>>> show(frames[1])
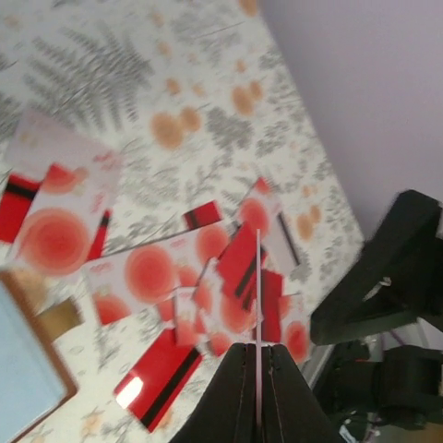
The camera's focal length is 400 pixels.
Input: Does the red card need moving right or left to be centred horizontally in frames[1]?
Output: right
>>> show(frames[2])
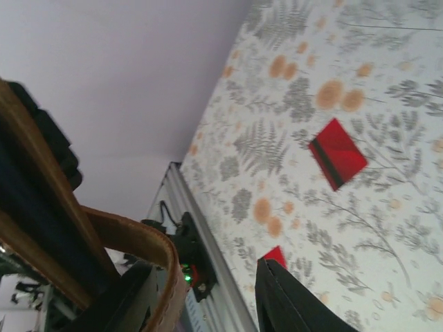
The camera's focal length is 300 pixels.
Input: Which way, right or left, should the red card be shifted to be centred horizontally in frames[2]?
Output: left
